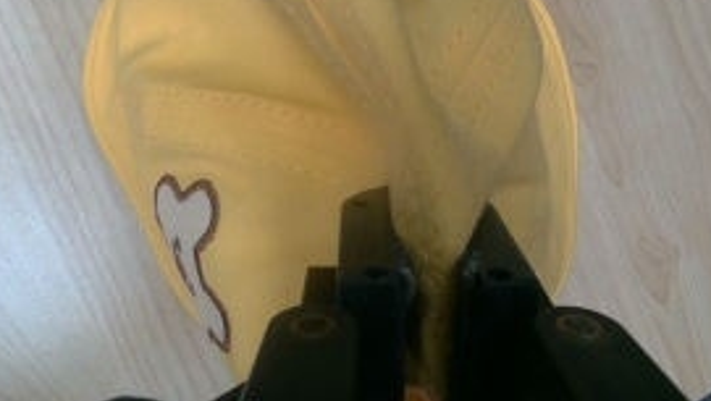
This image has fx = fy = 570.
is the spot at pixel x=11, y=224 nearer to camera compared to the spot at pixel x=547, y=17
yes

is the spot at pixel x=654, y=100 nearer to camera compared to the spot at pixel x=148, y=376
no

is the spot at pixel x=61, y=51 nearer to camera compared to the spot at pixel x=586, y=368
no

